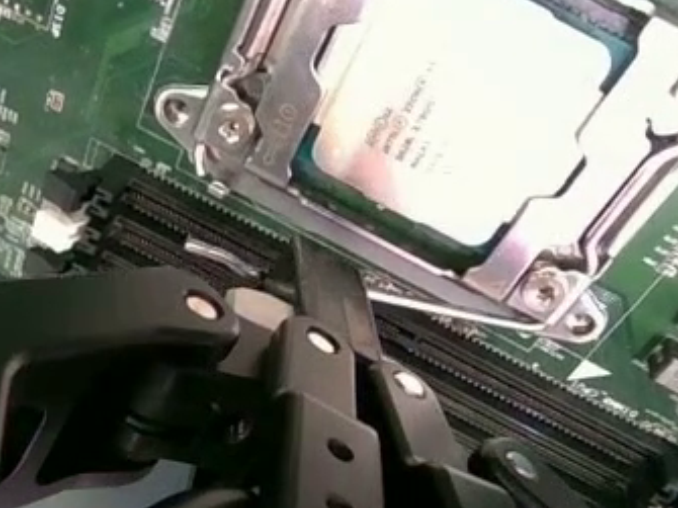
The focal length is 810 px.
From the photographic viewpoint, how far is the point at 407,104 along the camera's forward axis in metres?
0.149

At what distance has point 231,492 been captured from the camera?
3.35 inches

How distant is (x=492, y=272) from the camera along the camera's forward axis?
163 mm

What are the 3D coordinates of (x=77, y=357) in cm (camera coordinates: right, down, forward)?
(-3.0, 1.2, 8.9)

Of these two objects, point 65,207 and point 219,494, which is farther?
point 65,207

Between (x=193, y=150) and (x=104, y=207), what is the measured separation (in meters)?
0.022

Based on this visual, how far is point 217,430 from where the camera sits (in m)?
0.110

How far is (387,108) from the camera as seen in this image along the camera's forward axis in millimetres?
150

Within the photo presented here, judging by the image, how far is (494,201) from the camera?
0.156 meters

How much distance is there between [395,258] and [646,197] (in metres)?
0.049

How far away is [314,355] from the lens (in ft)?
0.371

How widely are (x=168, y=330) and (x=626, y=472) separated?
0.411ft

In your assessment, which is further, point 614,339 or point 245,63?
point 614,339

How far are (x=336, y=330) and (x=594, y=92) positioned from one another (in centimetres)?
6.0

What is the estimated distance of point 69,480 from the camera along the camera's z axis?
0.322 ft

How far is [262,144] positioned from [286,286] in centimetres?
3.0

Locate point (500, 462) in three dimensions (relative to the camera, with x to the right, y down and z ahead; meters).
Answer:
(0.023, 0.030, 0.116)

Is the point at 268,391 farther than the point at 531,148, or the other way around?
the point at 531,148

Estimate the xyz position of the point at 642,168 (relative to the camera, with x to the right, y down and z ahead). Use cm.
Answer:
(5.3, -1.5, 14.9)

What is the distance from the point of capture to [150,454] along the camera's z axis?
10.5 centimetres

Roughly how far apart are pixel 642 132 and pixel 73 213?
10.9 centimetres

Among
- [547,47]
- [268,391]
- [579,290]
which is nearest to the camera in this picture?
[268,391]

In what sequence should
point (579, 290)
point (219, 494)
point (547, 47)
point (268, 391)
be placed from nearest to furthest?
point (219, 494) < point (268, 391) < point (547, 47) < point (579, 290)
